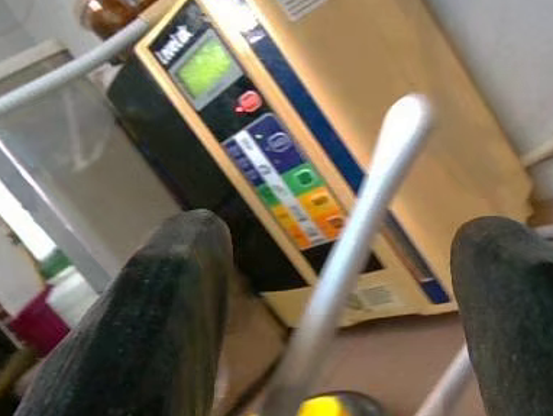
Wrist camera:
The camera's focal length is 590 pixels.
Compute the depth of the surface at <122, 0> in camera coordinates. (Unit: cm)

48.2

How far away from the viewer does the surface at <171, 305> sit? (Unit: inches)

2.8

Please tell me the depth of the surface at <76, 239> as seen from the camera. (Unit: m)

0.499

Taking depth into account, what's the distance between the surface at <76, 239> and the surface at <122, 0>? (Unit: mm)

201

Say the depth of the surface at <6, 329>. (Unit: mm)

833

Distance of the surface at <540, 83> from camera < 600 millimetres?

Yep.

